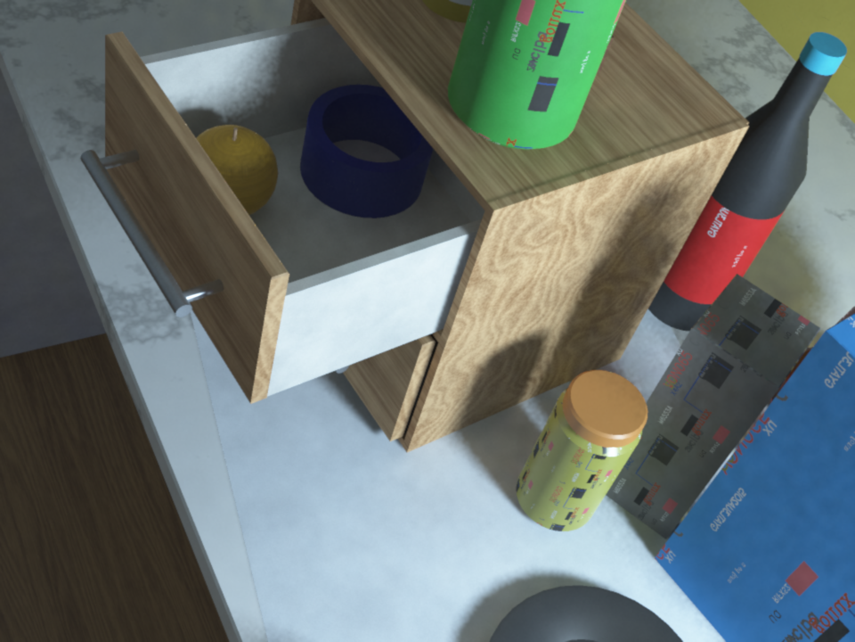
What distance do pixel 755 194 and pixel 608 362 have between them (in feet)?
0.638

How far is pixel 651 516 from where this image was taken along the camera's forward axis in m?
0.919

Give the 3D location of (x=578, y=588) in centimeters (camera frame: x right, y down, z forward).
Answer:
(11.2, 19.9, 86.0)

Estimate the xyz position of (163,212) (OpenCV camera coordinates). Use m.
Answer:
(-0.176, -0.072, 0.774)

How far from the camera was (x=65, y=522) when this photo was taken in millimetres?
1573

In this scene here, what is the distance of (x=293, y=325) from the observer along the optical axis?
0.710 m

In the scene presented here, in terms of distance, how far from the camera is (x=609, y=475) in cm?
84.5

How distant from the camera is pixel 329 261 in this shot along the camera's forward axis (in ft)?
2.757

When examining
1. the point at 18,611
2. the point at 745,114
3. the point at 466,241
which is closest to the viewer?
the point at 466,241

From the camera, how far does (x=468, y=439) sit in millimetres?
946

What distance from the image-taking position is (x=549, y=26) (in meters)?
0.679

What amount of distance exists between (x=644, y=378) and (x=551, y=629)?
27.3 cm

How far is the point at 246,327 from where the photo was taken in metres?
0.713

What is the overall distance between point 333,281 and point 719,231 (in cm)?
41.8

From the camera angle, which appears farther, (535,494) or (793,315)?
(535,494)

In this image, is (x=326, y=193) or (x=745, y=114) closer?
(x=326, y=193)

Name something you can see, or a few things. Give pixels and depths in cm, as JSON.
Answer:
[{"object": "jar", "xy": [582, 449], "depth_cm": 82.0}]

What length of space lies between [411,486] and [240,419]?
0.144 m
